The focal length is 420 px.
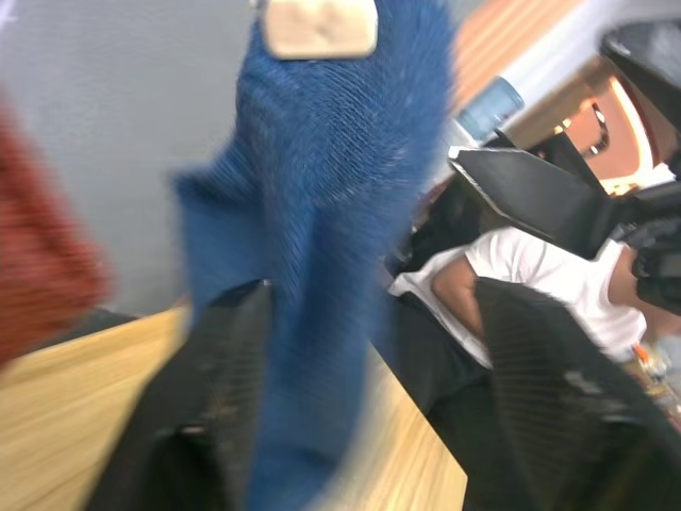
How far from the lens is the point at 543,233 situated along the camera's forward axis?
15.8cm

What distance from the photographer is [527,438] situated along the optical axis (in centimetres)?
7.4

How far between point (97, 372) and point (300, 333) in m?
0.195

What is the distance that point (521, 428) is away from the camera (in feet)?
0.248

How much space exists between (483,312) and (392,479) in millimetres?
325

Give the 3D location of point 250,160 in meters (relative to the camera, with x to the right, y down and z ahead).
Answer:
(-0.019, -0.021, 0.094)

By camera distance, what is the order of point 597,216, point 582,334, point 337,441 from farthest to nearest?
point 597,216, point 337,441, point 582,334

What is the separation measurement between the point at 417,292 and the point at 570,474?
1002 mm

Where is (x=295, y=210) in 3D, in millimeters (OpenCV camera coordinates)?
(-9, -9, 92)

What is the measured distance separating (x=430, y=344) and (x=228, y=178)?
0.972 metres

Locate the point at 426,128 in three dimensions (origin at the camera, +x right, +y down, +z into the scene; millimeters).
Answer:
(20, -27, 90)

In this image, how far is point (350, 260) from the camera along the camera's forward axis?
95mm

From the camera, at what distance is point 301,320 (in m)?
0.100

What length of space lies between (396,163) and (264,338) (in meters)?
0.046

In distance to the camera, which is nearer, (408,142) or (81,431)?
(408,142)

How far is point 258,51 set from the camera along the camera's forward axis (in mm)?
98

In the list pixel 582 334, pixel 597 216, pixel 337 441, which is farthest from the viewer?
pixel 597 216

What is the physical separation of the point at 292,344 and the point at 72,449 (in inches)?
7.06

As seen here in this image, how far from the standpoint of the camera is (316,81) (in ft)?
0.299

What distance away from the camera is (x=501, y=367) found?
0.087 m

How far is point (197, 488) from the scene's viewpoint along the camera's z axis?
6.0cm

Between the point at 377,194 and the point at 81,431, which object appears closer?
the point at 377,194
